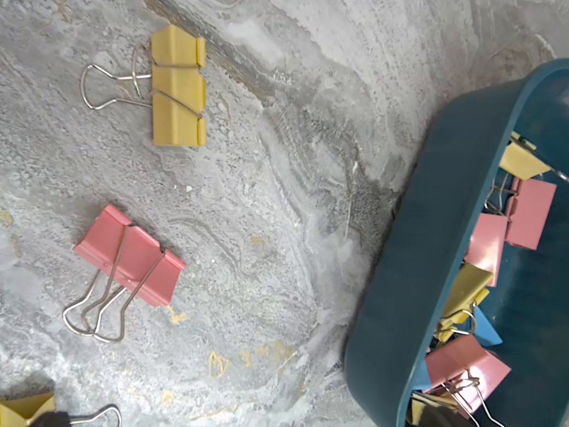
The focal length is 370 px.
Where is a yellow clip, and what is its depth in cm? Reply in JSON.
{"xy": [179, 48], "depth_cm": 16.9}
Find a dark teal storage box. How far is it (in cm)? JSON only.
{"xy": [547, 302], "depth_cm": 28.0}
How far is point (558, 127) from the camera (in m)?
0.255
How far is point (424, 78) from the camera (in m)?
0.248
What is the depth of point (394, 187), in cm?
25.2
